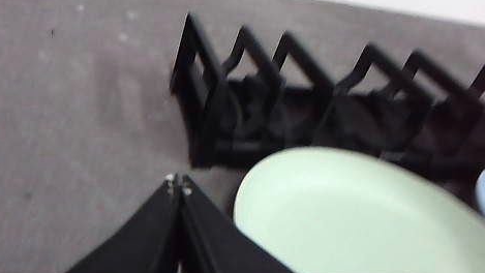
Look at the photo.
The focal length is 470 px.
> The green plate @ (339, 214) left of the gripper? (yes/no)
No.
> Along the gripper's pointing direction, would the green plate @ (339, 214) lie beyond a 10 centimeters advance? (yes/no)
Yes.
